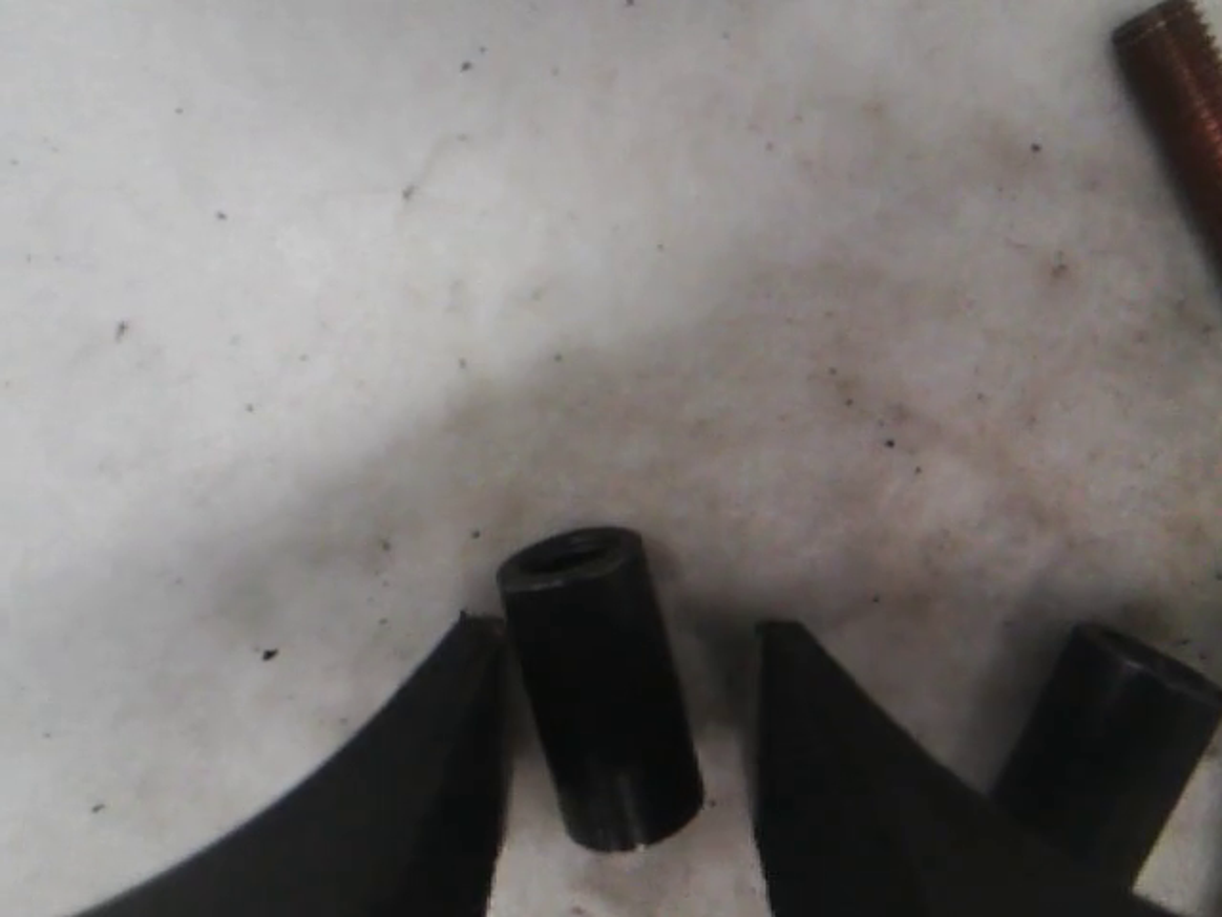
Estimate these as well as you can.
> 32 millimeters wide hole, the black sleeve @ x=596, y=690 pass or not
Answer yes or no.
Yes.
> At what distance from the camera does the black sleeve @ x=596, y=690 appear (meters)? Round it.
0.10 meters.
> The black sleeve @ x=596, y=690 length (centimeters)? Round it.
4 centimeters.
